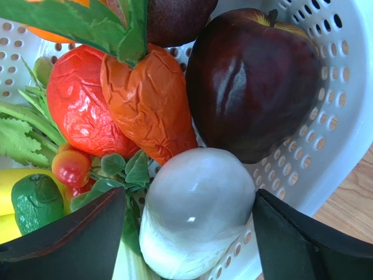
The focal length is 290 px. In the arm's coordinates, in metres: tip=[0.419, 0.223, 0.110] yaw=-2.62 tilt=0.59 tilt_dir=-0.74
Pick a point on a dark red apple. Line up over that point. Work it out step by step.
Dark red apple: pixel (251, 81)
Spot straight below the gripper: (186, 193)
Error right in the picture ~ 0.031 m
Error up in the picture ~ 0.055 m
Picture right, in the arm's axes = (cos(yaw), sin(yaw)) = (cos(-2.62), sin(-2.62)) = (-0.867, -0.498)
Picture up, in the arm's axes = (-sin(yaw), cos(yaw)) = (0.498, -0.867)
Move = error right * picture right + error up * picture up = 0.031 * (-0.867, -0.498) + 0.055 * (0.498, -0.867) = (0.001, -0.063) m
New position = tip + move = (0.419, 0.223) + (0.001, -0.063) = (0.420, 0.160) m
Length of the move = sqrt(0.001**2 + (-0.063)**2) = 0.063 m
Already lined up (within 0.02 m)? 0.063 >= 0.02, so no
